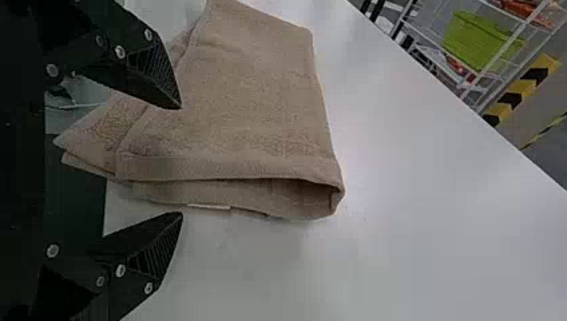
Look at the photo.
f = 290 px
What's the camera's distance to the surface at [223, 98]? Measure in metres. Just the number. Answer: 0.29
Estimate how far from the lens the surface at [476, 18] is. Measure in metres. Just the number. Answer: 1.57
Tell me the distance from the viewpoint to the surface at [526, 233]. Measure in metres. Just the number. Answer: 0.33
